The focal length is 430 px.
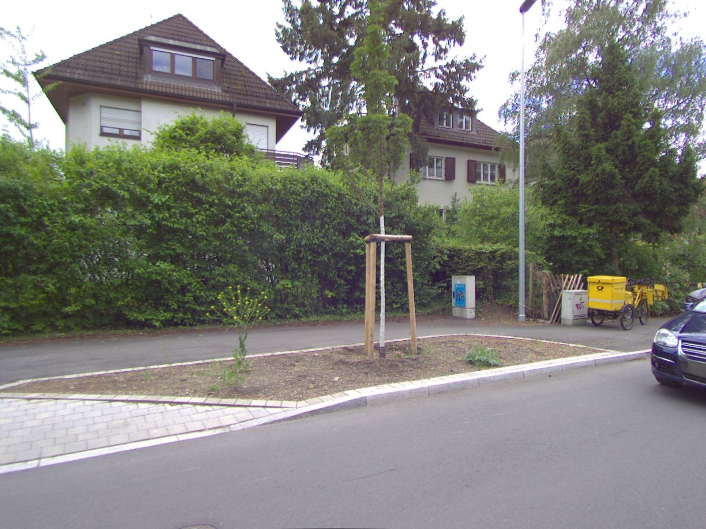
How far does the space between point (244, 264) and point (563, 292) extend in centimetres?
808

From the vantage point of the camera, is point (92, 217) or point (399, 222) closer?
point (92, 217)

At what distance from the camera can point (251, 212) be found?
31.5 ft

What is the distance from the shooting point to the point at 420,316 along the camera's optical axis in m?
11.7

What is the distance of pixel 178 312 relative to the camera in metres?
9.15

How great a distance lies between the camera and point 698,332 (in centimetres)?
526

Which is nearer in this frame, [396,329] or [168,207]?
[168,207]

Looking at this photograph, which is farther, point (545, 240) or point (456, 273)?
point (545, 240)

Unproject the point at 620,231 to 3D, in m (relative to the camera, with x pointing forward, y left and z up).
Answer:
(13.40, -8.05, 0.95)

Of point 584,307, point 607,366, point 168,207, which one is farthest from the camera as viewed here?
point 584,307

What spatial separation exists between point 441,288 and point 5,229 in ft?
34.4

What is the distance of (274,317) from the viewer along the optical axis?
34.2 ft

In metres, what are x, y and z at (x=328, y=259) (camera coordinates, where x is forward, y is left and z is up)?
(10.92, 0.61, 0.12)

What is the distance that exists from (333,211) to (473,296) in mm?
5204

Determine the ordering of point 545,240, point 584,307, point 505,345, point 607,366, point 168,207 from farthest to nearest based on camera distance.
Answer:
point 545,240 > point 584,307 > point 168,207 > point 505,345 > point 607,366

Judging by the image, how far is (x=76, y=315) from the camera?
8426 mm

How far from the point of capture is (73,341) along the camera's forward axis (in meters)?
7.41

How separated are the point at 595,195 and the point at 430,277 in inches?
217

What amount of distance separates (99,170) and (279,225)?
12.9 ft

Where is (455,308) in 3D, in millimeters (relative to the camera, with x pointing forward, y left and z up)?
(12250, -2859, -1191)

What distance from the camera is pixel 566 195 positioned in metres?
14.0

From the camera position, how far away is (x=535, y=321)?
36.9 ft

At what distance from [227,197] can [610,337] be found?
855cm
